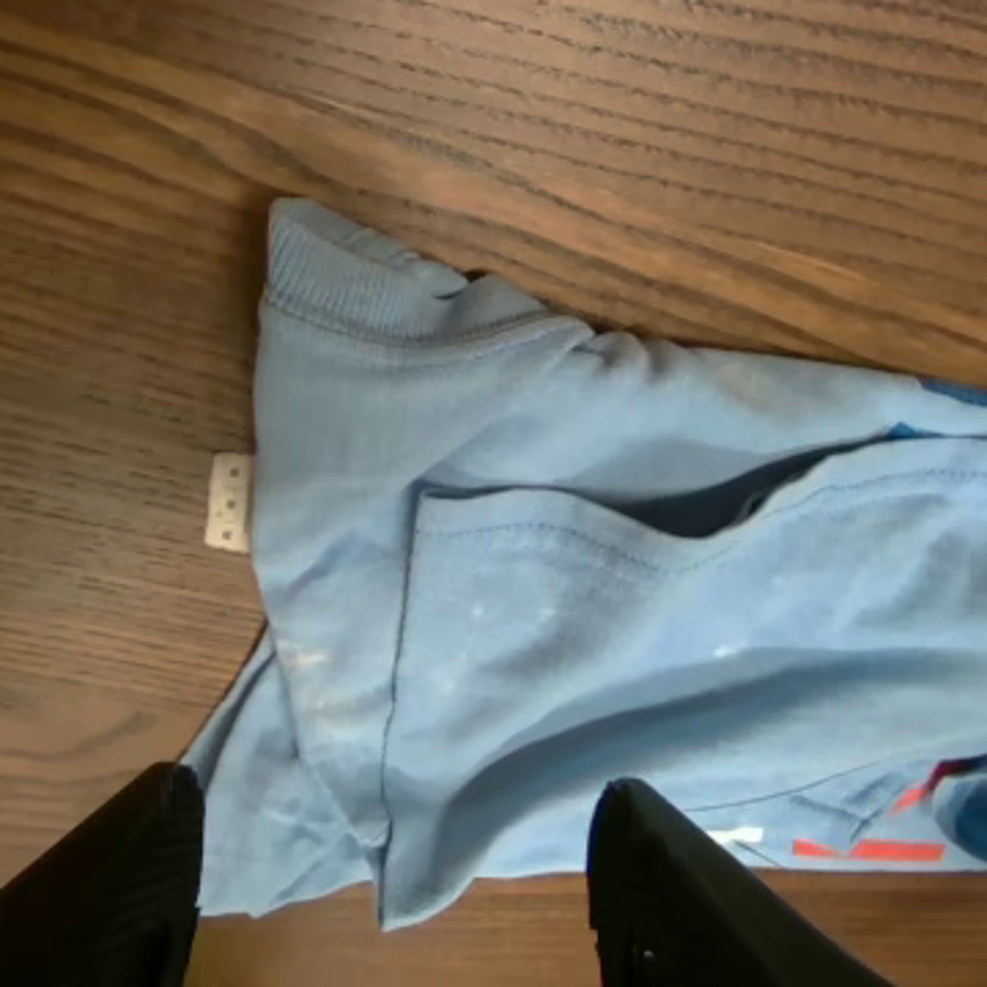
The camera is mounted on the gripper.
Nearer to the end effector: the small white tag at (231, 464) or the garment at (859, 601)?
The small white tag.

